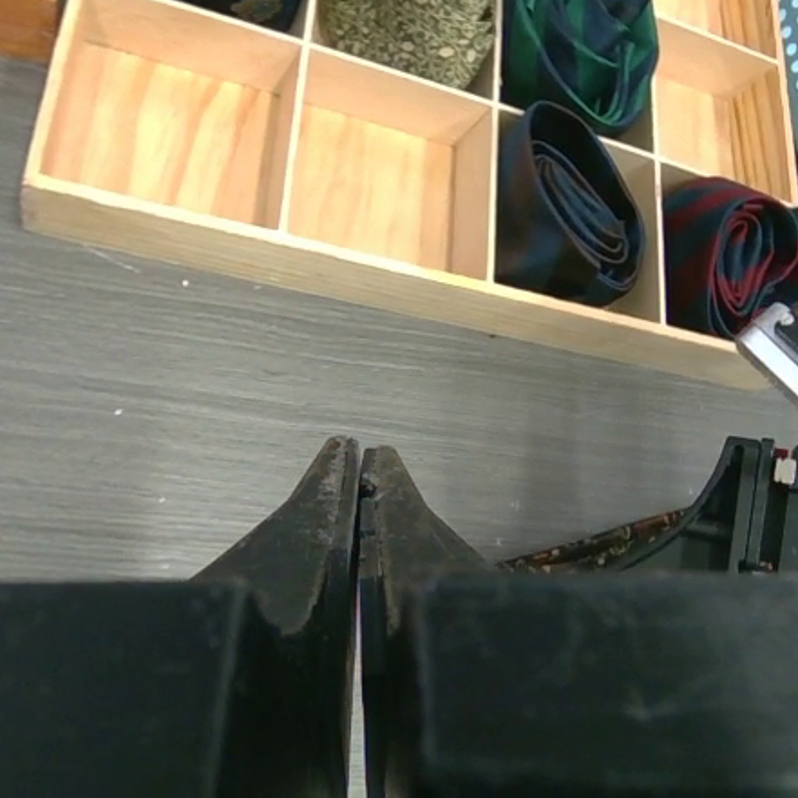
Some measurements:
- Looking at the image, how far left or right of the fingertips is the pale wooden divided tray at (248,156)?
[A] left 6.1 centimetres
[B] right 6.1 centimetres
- A
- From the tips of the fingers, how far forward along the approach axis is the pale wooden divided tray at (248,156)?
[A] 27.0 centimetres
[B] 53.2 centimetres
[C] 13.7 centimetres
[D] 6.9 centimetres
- A
